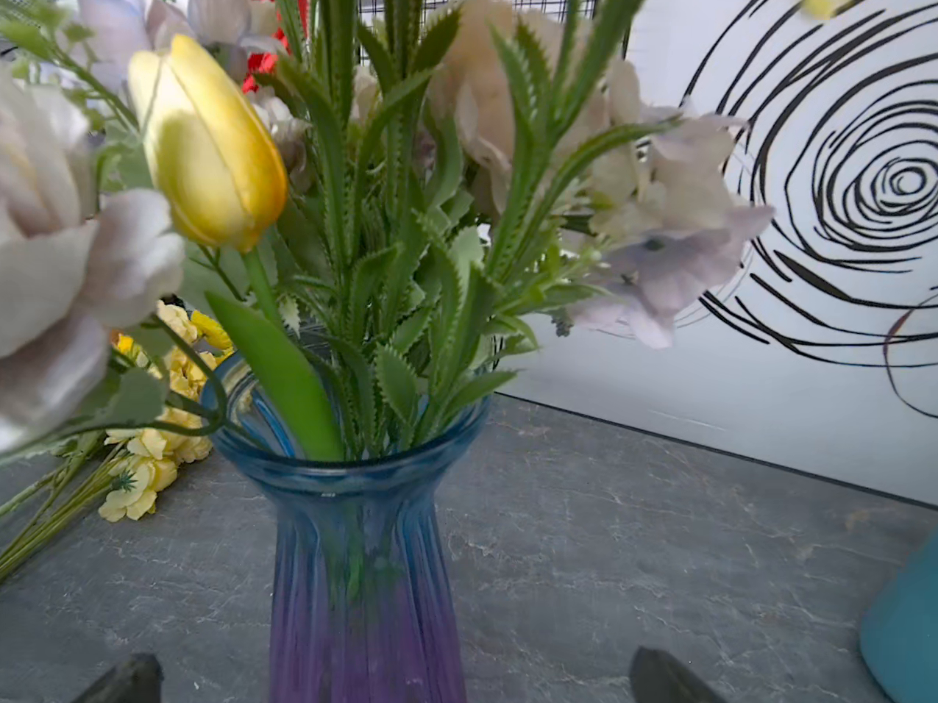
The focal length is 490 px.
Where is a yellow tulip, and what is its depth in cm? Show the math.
Pixel: (213, 155)
Edges: (151, 172), (259, 118)
Apparent size = sqrt((259 - 151)**2 + (172 - 118)**2) = 121 px
Real size ~ 2.8 cm
Distance from the camera = focal length * real size / apparent size = 490 * 2.8 / 121 = 11.3 cm
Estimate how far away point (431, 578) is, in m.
0.20
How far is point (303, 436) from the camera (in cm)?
16.1
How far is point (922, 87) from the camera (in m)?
0.36
